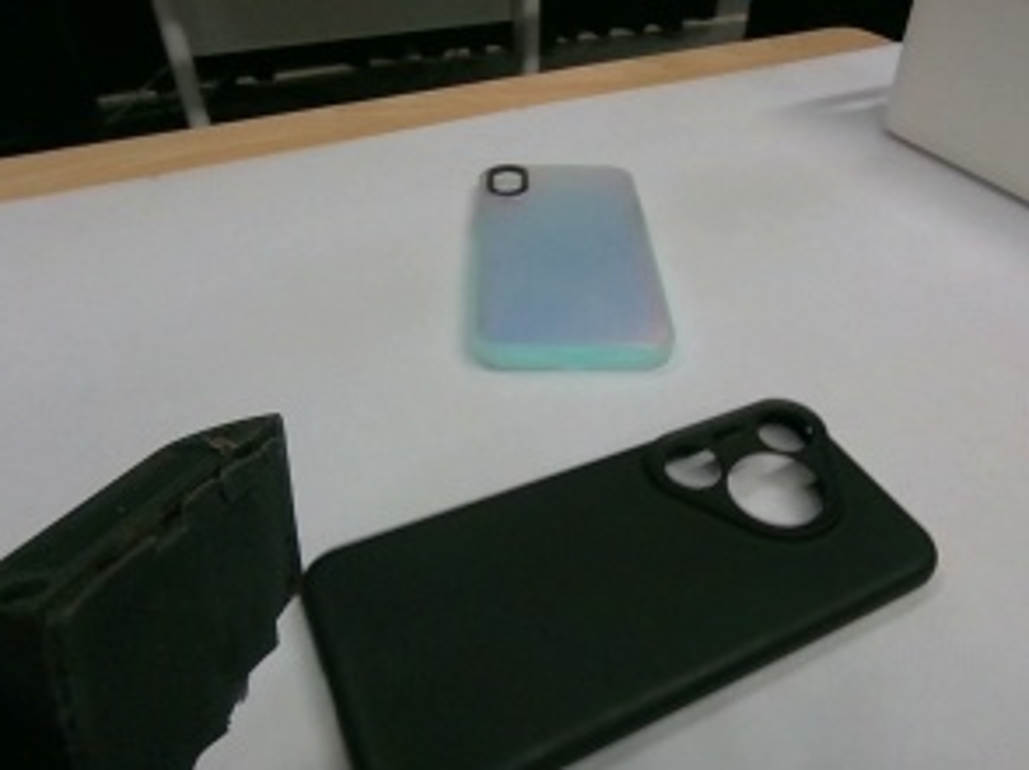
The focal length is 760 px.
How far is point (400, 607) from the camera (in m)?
0.190
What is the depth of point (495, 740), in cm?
16.8
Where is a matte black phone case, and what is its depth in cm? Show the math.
Position in the image: (540, 617)
Edge pixels: (339, 705), (901, 510)
Size in the image = √((901 − 339)² + (705 − 510)²) = 595 px
Real size ≈ 16.1 cm
Depth = focal length × real size ÷ size in the image = 760 × 16.1 ÷ 595 = 20.6 cm
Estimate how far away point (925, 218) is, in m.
0.383
